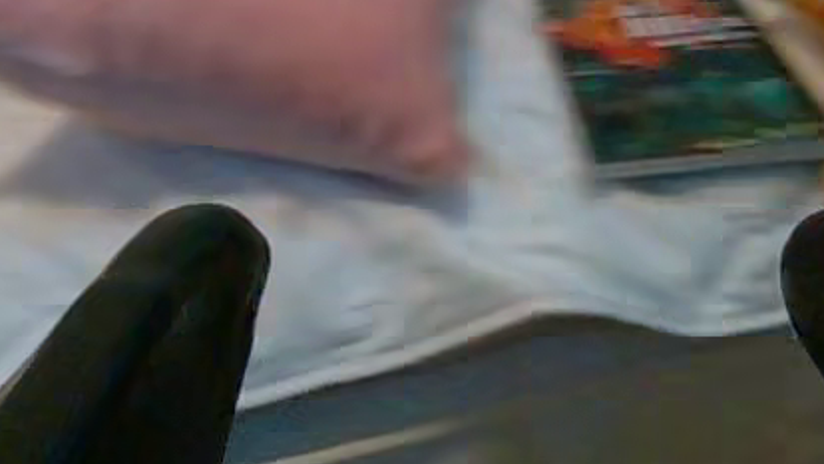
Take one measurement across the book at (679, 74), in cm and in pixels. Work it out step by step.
Real size: about 12.9 cm
Edge pixels: (572, 99), (776, 53)
Apparent size = sqrt((776 - 572)^2 + (99 - 53)^2) = 209 px
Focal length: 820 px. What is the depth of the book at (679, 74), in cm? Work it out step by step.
Distance = focal length * real size / apparent size = 820 * 12.9 / 209 = 50.6 cm
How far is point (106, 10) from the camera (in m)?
0.368
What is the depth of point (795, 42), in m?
0.498
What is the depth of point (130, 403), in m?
0.065
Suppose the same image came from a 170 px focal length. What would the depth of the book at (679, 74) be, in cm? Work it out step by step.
Distance = focal length * real size / apparent size = 170 * 12.9 / 209 = 10.5 cm
